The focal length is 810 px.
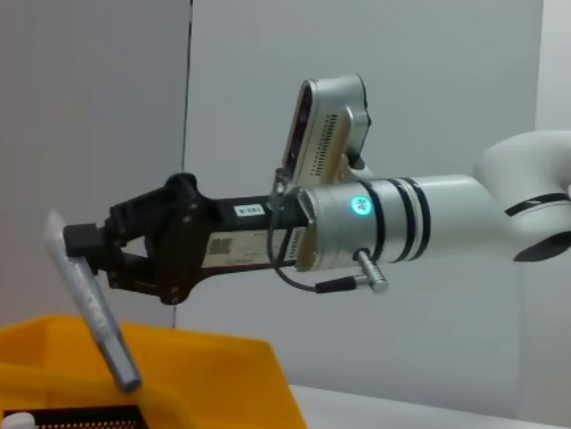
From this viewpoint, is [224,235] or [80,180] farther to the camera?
[80,180]

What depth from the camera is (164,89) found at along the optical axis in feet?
3.01

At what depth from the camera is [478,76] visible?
868 mm

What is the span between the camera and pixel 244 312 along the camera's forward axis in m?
0.96

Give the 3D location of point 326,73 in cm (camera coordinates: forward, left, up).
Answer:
(91.7, -4.7, 16.0)

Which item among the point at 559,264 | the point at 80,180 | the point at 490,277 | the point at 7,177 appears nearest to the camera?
the point at 7,177

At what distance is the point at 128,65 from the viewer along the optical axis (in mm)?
843

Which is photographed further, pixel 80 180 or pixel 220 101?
pixel 220 101

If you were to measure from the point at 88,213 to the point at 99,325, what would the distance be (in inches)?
13.84

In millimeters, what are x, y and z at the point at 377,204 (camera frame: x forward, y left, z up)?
(547, -62, 7)

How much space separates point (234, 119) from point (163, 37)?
123 mm

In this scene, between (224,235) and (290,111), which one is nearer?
(224,235)

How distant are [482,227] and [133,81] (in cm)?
43.1

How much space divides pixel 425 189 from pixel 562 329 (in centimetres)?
233.1

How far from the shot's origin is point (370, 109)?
904mm

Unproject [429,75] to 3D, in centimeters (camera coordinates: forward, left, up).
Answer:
(88.3, -15.8, 15.3)

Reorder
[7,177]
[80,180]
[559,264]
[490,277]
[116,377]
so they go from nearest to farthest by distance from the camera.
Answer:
[116,377] → [7,177] → [80,180] → [490,277] → [559,264]

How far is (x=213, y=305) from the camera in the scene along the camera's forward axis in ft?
3.19

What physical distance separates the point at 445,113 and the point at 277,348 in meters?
0.33

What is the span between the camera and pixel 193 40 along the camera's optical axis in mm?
962

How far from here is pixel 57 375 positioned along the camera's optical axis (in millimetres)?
481

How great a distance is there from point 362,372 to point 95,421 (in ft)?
1.66

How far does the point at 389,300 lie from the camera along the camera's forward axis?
90.8 centimetres
